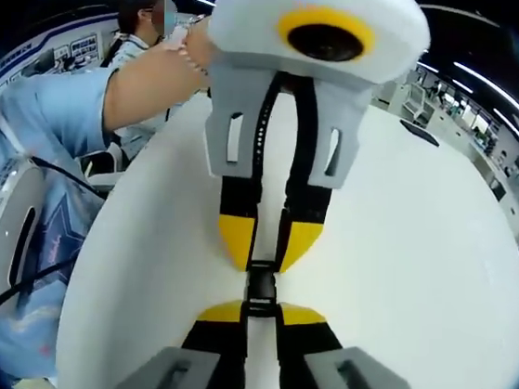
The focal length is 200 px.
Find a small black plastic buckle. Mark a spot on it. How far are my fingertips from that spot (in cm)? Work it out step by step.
Where the fingertips would meet: pixel (278, 298), depth: about 12.8 cm
Small black plastic buckle: pixel (260, 301), depth: about 12.7 cm
Ahead = object depth - fingertip depth = 12.7 - 12.8 = -0.1 cm
Right of the fingertips: about -1.3 cm
Down from the fingertips: about 0.2 cm
Total distance = sqrt(ahead^2 + right^2 + down^2) = sqrt((-0.1)^2 + (-1.3)^2 + 0.2^2) = 1.3 cm
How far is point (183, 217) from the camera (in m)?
0.162
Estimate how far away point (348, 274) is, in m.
0.144
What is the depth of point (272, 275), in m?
0.134
